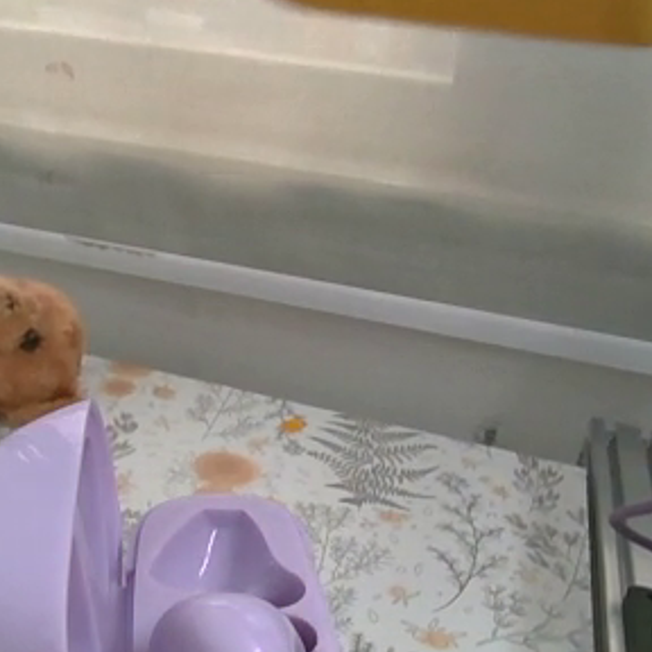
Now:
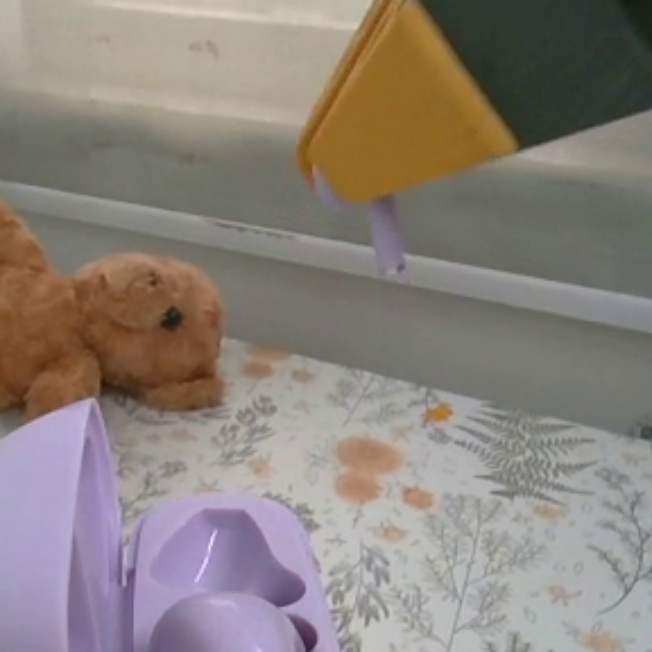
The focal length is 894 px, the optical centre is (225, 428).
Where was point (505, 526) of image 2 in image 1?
[353, 532]
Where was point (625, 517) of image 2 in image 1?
[462, 518]
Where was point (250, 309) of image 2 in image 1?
[114, 324]
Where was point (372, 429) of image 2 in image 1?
[229, 442]
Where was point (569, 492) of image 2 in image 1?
[412, 497]
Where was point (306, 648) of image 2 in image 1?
on the gripper
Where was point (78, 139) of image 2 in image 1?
out of view
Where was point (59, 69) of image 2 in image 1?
out of view
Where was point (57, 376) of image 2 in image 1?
out of view
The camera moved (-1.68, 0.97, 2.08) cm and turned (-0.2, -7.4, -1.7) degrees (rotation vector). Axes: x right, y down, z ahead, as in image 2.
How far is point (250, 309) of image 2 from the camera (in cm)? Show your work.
In image 1: (114, 324)
Lens distortion: small
With the camera's turn undone = (114, 324) rotated by (0.2, 7.4, 1.7) degrees = (233, 320)
Shift in x = 233 - 250 = -17 px
Pixels from centre = 233 - 225 = 8 px
Depth = (focal length × move right - pixels from centre × move ahead) / shift = (894 × (-1.68) - 8 × 2.08) / (-17) = (-1501.92 - 16.64) / (-17) = -1518.56 / (-17) = 89.3 cm
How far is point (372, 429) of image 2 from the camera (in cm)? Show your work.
In image 1: (229, 442)
Lens distortion: small
With the camera's turn undone = (229, 442) rotated by (0.2, 7.4, 1.7) degrees = (345, 441)
Shift in x = 345 - 372 = -27 px
Pixels from centre = 345 - 225 = 120 px
Depth = (focal length × move right - pixels from centre × move ahead) / shift = (894 × (-1.68) - 120 × 2.08) / (-27) = (-1501.92 - 249.6) / (-27) = -1751.52 / (-27) = 64.9 cm
